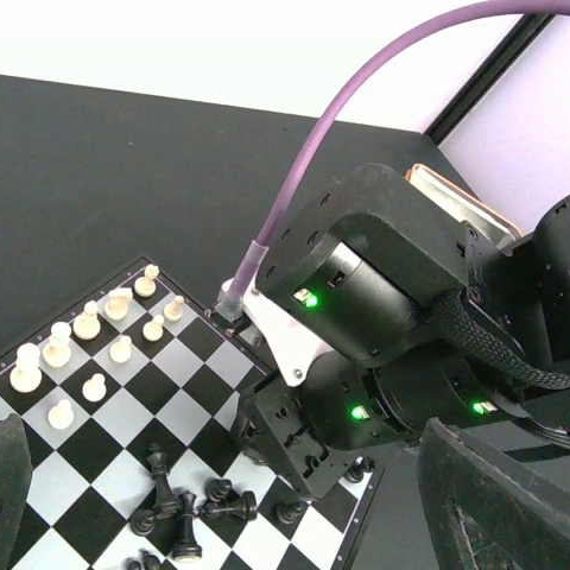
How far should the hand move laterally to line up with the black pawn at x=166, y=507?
Just about 3.7 cm to the left.

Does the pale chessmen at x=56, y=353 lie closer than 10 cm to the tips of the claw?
No

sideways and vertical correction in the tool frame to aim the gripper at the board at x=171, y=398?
The in-plane displacement from the gripper axis to the board at x=171, y=398 amounts to 4.2 cm to the left and 15.2 cm down.

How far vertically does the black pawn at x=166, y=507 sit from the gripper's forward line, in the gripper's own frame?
Roughly 17.5 cm down.

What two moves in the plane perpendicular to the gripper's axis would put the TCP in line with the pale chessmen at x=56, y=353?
The gripper should go 11.9 cm to the left and 10.9 cm down.

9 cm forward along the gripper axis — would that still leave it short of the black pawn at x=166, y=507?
Yes

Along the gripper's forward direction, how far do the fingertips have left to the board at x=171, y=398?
20.5 cm ahead.

